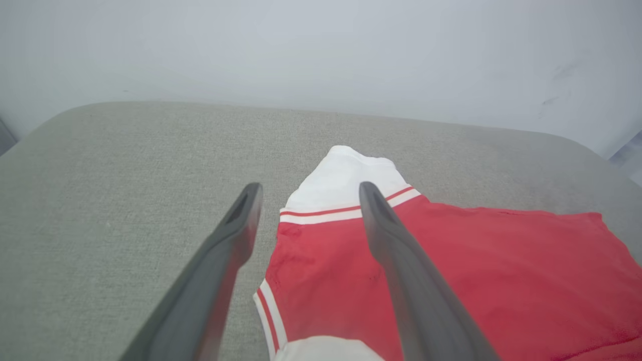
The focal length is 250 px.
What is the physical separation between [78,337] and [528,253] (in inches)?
16.58

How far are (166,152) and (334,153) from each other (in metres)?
0.218

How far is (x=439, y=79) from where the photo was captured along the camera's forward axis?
1.995 feet

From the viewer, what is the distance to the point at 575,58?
597mm

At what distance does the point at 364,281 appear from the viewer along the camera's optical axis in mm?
220

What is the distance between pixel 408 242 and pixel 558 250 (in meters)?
0.330

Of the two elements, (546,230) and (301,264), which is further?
(546,230)

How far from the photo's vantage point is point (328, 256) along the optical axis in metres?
0.229

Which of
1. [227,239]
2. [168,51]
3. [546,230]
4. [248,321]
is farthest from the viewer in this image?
[168,51]

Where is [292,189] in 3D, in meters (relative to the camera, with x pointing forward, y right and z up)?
(0.293, -0.031, -0.021)

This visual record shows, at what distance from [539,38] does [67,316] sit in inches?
36.05

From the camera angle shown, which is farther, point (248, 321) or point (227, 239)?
point (248, 321)

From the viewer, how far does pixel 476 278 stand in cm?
23.8

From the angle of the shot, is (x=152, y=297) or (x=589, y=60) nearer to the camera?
(x=152, y=297)

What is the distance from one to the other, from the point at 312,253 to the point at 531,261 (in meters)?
0.241

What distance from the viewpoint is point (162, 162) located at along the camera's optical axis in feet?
0.987

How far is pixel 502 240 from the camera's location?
10.85 inches

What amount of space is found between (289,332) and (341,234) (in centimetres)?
9.7

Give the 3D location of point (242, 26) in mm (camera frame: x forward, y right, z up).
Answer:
(501, -157, 295)

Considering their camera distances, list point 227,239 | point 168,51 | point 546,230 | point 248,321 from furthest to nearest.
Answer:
point 168,51, point 546,230, point 248,321, point 227,239

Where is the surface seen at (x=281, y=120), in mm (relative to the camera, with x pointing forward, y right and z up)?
(417, -63, 85)

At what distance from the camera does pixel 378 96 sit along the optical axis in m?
0.625

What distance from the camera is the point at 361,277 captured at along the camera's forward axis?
22.3 cm
